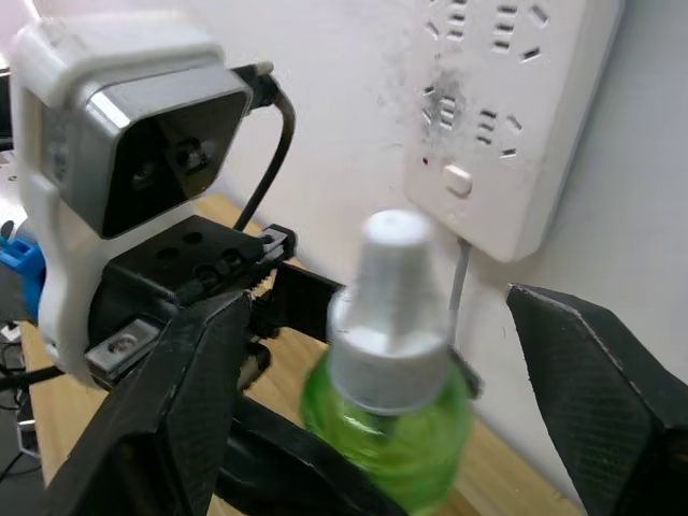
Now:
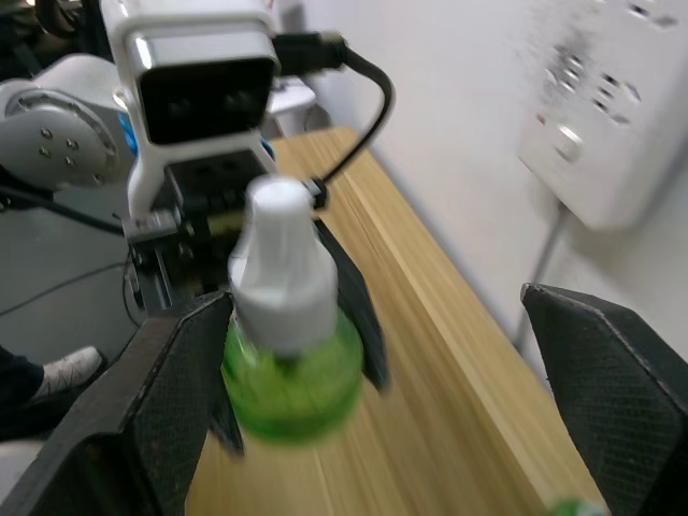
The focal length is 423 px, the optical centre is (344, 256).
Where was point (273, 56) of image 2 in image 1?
moved
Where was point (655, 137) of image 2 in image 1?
[544, 163]
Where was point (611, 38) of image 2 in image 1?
[478, 74]
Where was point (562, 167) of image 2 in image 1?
[458, 205]
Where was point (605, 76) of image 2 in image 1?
[484, 112]
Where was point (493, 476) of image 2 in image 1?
out of view
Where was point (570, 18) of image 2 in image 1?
[432, 60]
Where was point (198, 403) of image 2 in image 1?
on the gripper
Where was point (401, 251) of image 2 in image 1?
hidden
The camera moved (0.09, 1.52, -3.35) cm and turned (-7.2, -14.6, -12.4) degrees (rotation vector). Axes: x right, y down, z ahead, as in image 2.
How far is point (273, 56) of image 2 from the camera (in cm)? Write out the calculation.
In image 1: it moved, so can't triangulate
Estimated depth ≈ 13.2 cm
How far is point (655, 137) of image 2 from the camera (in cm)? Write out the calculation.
In image 1: (544, 163)
Lens distortion: small
Corrected for the turn = (544, 163) rotated by (7.2, 14.6, 12.4) degrees = (734, 152)
Disparity in x = 734 - 655 = 79 px
Pixels from centre = 734 - 344 = 390 px
Depth = (focal length × move right - pixels from centre × move ahead) / disparity = (423 × 0.09 - 390 × (-3.35)) / 79 = (38.07 - (-1306.5)) / 79 = 1344.57 / 79 = 17.0 cm
